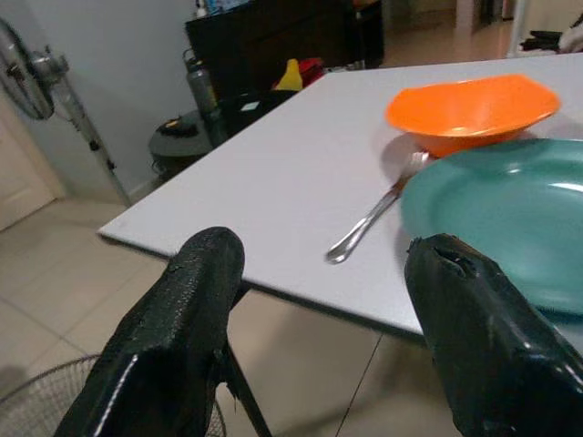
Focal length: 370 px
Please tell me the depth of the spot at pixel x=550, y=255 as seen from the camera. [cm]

roughly 28.4 centimetres

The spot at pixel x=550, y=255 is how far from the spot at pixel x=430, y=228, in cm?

roughly 9.0 centimetres

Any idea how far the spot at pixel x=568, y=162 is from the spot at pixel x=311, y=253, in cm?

roughly 25.6 centimetres

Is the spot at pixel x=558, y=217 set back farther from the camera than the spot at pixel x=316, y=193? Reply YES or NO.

NO

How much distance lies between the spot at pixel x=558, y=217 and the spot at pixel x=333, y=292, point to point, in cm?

roughly 20.0 centimetres

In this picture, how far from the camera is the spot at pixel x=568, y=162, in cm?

roughly 34.7 centimetres

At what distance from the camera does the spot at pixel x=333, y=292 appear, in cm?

roughly 31.0 centimetres

